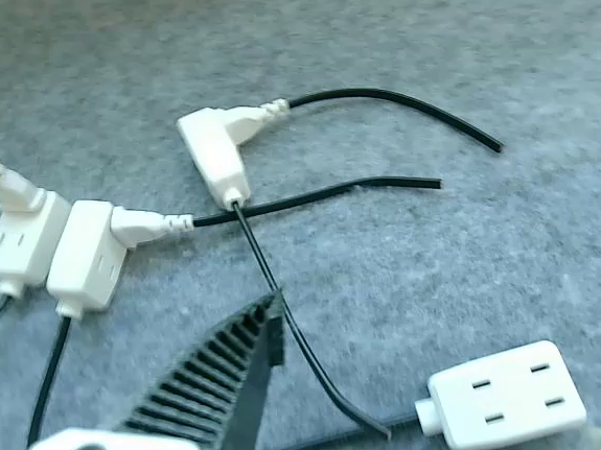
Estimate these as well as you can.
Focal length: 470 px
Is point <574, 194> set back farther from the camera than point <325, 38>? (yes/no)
No
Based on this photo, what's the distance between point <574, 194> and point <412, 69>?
0.099 m
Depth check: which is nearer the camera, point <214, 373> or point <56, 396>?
Point <214, 373>
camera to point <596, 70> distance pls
0.224 m
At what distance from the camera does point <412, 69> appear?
0.244 m
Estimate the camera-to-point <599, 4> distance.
0.237 m
